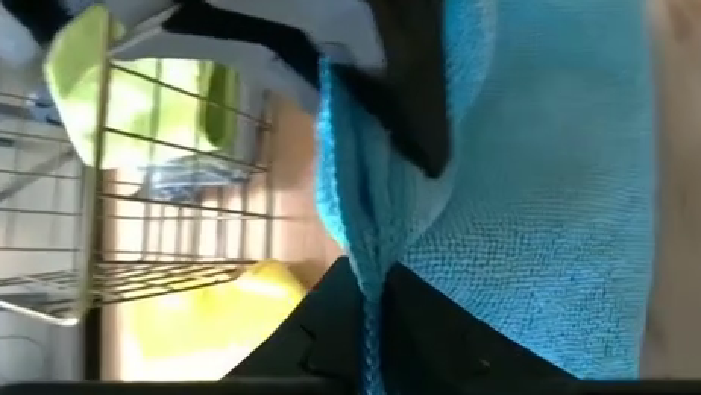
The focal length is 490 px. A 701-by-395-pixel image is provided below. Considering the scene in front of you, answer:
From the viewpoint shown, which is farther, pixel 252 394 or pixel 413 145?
pixel 413 145

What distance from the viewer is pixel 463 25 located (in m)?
0.14

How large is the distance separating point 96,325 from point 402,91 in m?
0.42

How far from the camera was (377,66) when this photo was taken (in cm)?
12.2

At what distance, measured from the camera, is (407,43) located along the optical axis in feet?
0.41

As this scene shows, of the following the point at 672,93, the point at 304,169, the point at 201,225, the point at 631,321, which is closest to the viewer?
the point at 631,321

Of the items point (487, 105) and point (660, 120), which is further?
point (660, 120)

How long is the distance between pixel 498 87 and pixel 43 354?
3.16 metres

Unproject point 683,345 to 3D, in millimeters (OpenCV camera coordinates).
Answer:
(109, 49, 165)

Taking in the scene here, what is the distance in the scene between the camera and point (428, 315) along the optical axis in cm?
7.7

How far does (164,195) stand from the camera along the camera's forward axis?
33.6 centimetres

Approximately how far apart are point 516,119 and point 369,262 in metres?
0.08

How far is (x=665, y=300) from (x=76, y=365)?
1.509 ft

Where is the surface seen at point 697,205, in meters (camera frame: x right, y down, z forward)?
(0.115, 0.003, 0.167)

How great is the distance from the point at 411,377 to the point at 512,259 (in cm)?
8.0

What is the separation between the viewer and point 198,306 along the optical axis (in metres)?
0.34

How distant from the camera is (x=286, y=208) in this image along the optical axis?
29.6cm

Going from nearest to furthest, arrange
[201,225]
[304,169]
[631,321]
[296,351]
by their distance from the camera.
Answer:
1. [296,351]
2. [631,321]
3. [304,169]
4. [201,225]

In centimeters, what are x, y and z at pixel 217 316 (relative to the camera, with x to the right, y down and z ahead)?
(-8.7, 7.7, 31.6)

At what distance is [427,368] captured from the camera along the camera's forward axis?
6.7 cm

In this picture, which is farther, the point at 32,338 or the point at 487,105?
the point at 32,338

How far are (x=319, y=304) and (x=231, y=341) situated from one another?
0.24 m

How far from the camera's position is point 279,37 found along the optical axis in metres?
0.14
